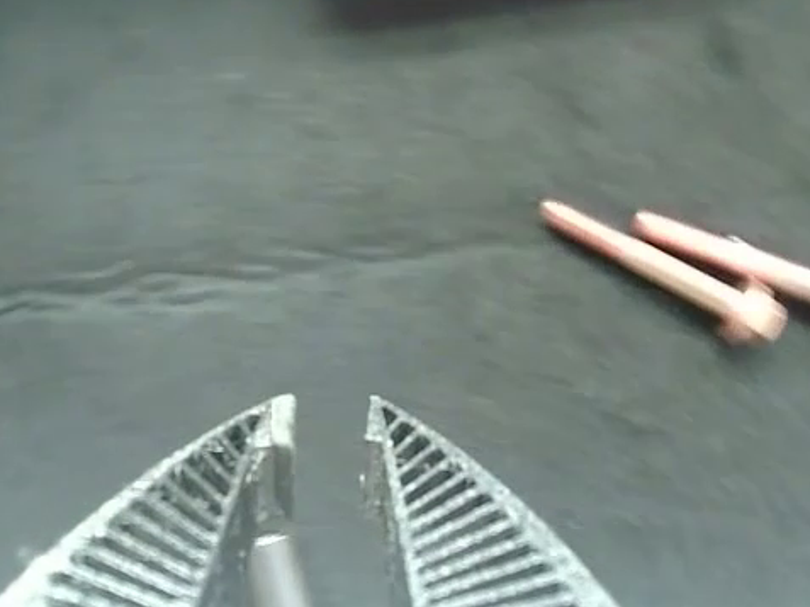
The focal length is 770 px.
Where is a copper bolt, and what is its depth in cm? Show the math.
Pixel: (749, 312)
Edge pixels: (540, 210), (781, 330)
Apparent size = sqrt((781 - 540)^2 + (330 - 210)^2) = 269 px
Real size: about 8.2 cm
Distance from the camera = focal length * real size / apparent size = 770 * 8.2 / 269 = 23.5 cm
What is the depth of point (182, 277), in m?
0.243
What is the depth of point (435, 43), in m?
0.257
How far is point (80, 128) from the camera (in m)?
0.253
